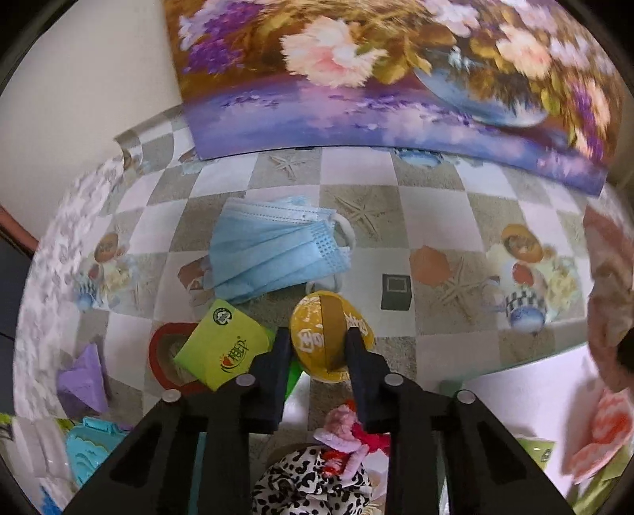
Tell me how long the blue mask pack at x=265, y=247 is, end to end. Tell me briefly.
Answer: I'd guess 10.2 centimetres.
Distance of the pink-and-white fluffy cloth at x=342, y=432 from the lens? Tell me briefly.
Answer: Depth: 10.1 centimetres.
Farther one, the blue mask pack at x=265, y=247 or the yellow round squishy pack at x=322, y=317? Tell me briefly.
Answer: Farther: the blue mask pack
